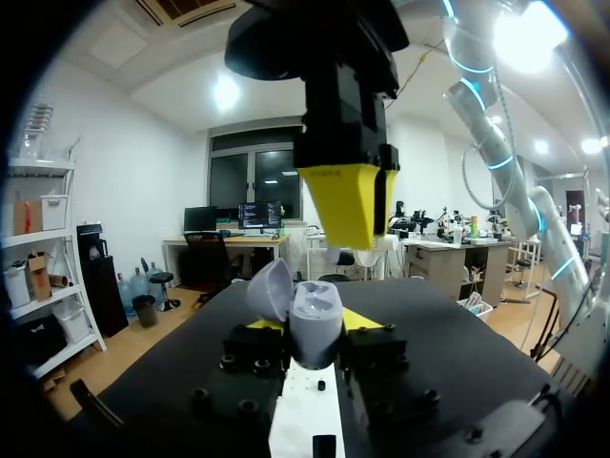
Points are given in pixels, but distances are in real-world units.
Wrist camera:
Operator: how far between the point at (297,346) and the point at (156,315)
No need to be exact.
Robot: 216 cm
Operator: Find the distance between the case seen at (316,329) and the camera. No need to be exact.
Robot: 8 cm
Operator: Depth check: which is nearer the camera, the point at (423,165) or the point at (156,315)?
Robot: the point at (156,315)
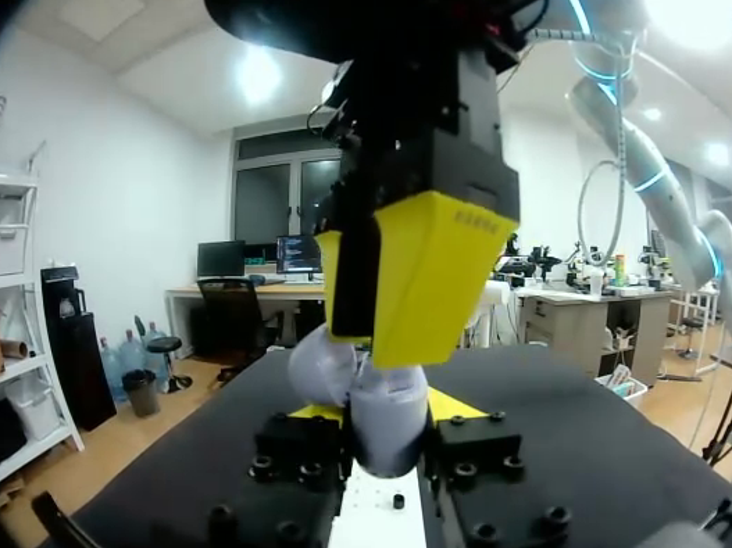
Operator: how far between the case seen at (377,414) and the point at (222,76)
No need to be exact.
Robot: 275 cm
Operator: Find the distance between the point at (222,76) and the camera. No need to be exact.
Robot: 184 cm
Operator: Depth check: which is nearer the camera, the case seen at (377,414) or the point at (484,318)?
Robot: the case seen at (377,414)
